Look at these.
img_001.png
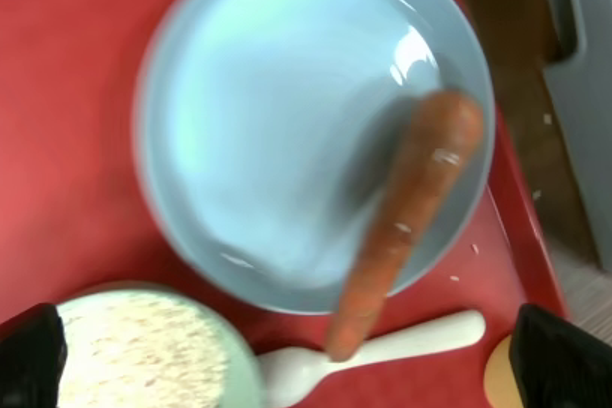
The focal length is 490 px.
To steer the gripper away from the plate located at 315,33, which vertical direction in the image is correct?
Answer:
Down
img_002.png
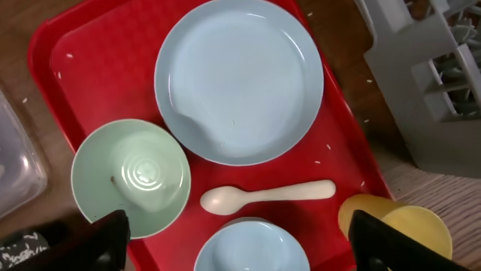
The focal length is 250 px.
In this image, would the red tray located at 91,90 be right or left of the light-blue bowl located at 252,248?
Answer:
Left
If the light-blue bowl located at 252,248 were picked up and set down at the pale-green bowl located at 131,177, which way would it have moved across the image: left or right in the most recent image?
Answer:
Left
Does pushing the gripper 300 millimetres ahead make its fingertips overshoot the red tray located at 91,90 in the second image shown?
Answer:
Yes
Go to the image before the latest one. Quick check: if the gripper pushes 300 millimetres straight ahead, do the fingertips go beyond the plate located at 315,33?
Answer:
Yes
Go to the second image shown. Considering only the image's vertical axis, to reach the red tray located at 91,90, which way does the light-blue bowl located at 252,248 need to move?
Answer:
Up
